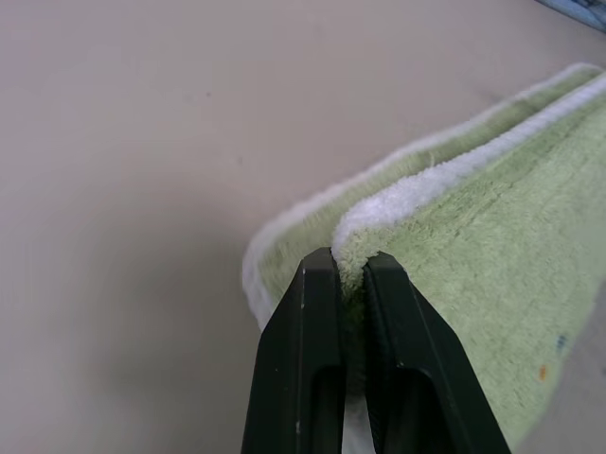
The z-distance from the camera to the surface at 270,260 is 12.4 cm.
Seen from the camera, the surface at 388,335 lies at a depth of 6.4 cm.
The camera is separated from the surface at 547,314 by 13.5 cm.
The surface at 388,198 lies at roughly 10.1 cm from the camera.
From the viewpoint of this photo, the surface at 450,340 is 6.5 cm away.
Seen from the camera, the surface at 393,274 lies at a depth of 7.6 cm.
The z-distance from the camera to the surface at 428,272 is 10.6 cm.
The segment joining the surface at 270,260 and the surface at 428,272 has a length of 5.0 cm.
